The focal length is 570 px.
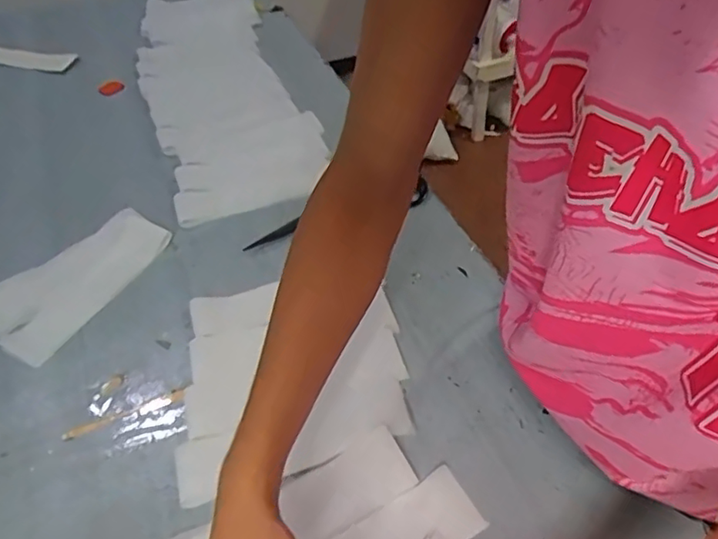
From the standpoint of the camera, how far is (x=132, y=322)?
2.394 ft

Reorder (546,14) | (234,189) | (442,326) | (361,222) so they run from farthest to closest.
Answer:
(234,189), (442,326), (361,222), (546,14)

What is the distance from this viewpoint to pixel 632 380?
0.361 m

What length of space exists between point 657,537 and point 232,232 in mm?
644

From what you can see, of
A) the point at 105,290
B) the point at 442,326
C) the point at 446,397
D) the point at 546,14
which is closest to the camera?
the point at 546,14

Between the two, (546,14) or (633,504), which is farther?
(633,504)

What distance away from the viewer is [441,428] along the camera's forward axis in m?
0.591

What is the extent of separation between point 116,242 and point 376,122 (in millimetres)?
591

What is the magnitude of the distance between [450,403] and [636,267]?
0.369m

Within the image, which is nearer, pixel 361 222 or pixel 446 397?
pixel 361 222

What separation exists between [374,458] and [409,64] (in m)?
0.387

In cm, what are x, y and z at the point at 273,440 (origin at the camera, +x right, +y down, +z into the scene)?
(-5.4, 10.9, 35.8)

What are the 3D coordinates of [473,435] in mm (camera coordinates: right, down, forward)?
(120, 175, 586)

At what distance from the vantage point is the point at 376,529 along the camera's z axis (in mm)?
526

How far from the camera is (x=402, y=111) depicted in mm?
346

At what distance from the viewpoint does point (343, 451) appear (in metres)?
0.570

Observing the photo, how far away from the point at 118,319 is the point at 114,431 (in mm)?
162

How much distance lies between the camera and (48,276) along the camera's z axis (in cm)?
79.2

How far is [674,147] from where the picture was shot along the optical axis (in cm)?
23.1

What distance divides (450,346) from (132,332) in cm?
39.3

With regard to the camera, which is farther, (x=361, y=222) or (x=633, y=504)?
(x=633, y=504)

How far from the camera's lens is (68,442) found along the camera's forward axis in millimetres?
628

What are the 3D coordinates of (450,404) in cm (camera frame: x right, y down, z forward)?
(10.0, 14.8, 61.3)
